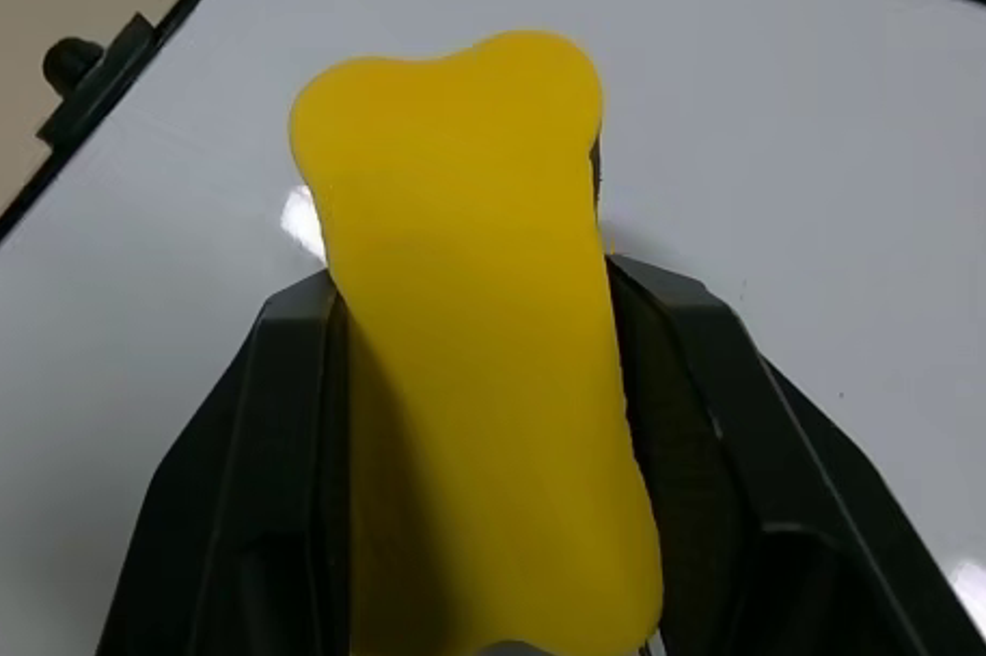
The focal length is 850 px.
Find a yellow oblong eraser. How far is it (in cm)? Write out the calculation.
Position in the image: (501, 516)
Opposite edges: (440, 58), (509, 639)
Size in the image = √((509 − 440)² + (639 − 58)²) = 585 px
True size ≈ 6.2 cm
Distance = focal length × true size ÷ size in the image = 850 × 6.2 ÷ 585 = 9.0 cm
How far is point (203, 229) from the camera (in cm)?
14.8
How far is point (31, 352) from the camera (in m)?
0.146
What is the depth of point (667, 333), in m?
0.077
